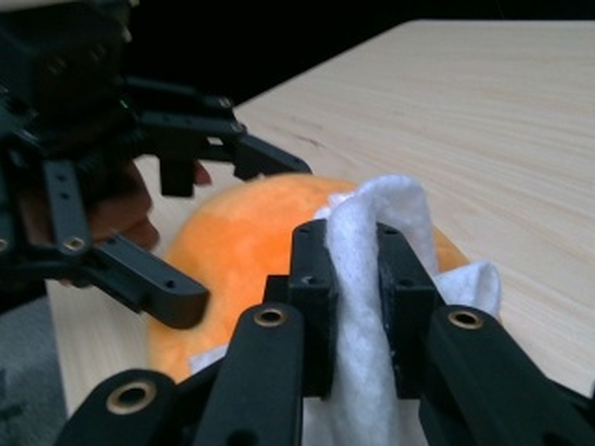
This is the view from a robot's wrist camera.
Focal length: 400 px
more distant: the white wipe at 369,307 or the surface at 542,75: surface at 542,75
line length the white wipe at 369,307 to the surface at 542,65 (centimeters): 41.5
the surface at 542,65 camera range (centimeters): 38.8
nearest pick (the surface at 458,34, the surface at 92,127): surface at 92,127
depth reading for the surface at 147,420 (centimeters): 5.1
